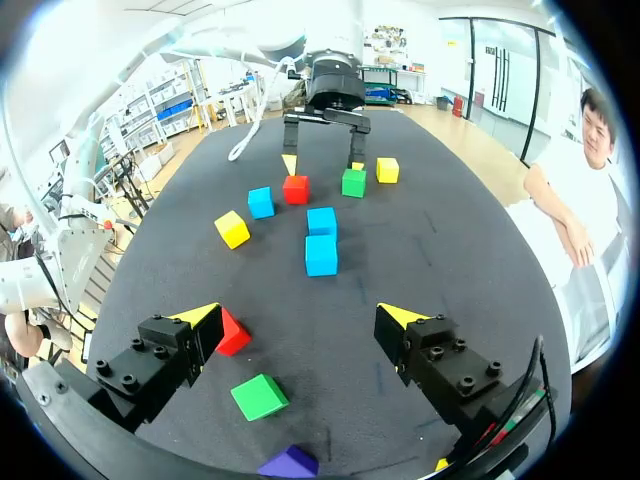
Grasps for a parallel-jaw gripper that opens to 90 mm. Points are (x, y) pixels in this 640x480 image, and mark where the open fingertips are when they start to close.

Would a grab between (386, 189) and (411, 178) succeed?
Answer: No

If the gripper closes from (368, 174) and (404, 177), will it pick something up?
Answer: Yes

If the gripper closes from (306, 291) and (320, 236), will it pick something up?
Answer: Yes

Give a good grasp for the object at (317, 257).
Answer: [[298, 261], [347, 261]]

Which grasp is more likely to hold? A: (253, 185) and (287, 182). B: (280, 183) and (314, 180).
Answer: B

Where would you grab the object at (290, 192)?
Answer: [[280, 186], [315, 184]]

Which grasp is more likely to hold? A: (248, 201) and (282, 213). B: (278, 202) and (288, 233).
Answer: A

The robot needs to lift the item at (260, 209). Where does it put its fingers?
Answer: [[245, 211], [281, 203]]

